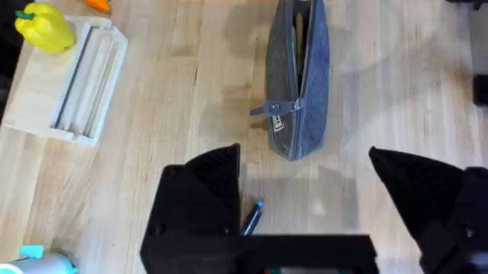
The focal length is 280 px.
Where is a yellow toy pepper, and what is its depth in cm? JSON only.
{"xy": [41, 23], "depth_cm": 36.1}
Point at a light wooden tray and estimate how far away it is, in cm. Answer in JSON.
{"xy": [58, 107], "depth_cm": 39.9}
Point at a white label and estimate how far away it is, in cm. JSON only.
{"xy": [278, 125], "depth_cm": 35.7}
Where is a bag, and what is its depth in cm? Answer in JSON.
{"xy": [293, 107], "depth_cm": 31.5}
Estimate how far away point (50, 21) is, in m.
0.366
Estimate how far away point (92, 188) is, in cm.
42.2
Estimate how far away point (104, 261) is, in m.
0.396
